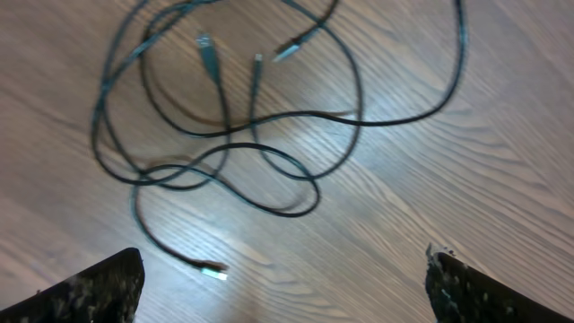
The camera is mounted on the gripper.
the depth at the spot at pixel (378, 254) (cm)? 36.0 cm
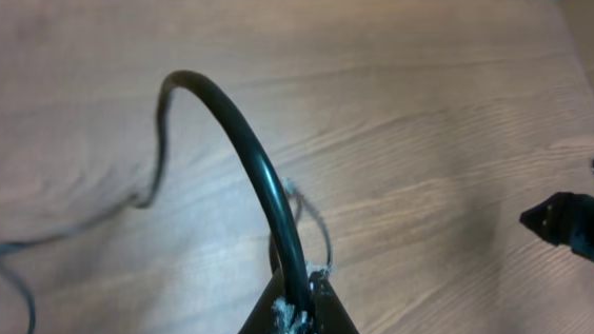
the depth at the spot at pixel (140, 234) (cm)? 40.8 cm
